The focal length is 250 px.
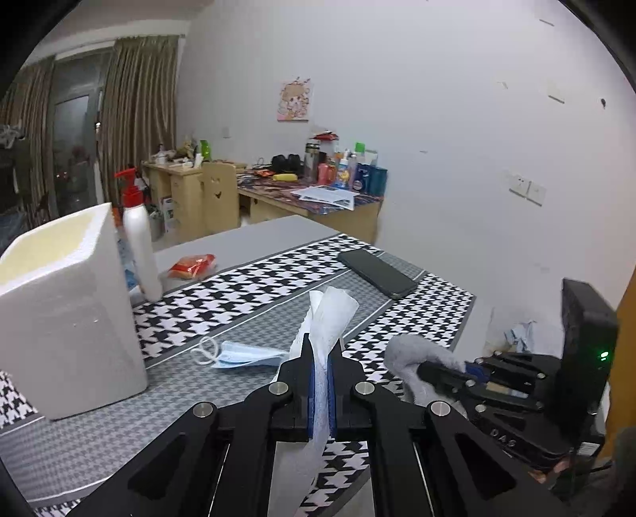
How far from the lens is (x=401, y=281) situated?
16.91 inches

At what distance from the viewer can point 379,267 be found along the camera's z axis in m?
0.466

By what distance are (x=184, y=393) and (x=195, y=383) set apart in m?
0.017

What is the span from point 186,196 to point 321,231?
1.399 metres

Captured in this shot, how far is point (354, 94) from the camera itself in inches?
41.28

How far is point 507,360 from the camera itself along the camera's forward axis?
6.32 inches

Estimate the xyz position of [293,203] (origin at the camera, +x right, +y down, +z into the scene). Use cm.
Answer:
(-9.4, -26.0, 83.6)

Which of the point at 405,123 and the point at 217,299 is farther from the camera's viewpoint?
the point at 405,123

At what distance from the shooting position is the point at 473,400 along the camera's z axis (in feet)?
0.431

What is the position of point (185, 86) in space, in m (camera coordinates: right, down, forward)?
(-1.804, -2.549, 2.142)

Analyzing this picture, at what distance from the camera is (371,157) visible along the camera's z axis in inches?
44.37

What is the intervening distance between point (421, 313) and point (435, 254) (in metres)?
0.855

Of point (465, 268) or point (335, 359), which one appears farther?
point (465, 268)

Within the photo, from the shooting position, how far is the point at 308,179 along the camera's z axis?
4.067ft

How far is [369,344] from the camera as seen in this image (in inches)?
12.05

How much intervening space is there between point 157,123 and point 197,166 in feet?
6.743

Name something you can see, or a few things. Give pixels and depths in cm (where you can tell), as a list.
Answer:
- dark phone (378,275): 44.1 cm
- white tissue (332,310): 12.0 cm
- red packet (193,265): 37.1 cm
- mask (247,354): 24.4 cm
- red-capped pump bottle (137,243): 25.9 cm
- white foam box (68,318)

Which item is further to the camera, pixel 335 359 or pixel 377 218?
pixel 377 218
